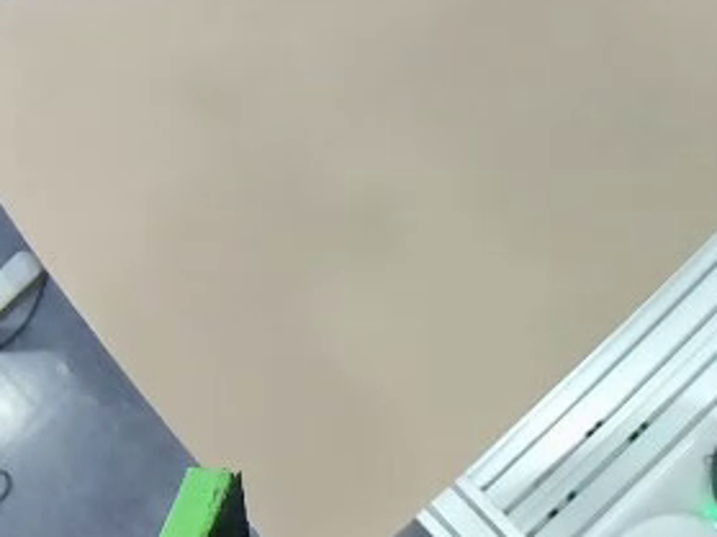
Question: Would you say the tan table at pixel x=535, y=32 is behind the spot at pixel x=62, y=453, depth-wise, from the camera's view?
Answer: nope

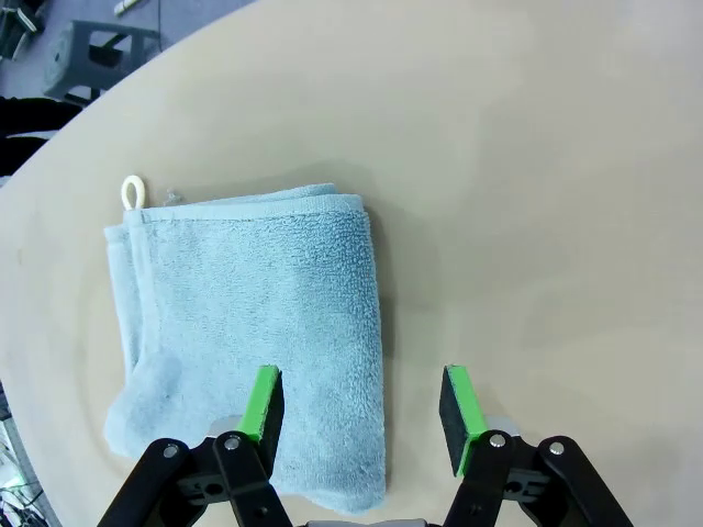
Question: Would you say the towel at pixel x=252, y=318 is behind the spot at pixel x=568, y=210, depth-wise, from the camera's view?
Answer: yep

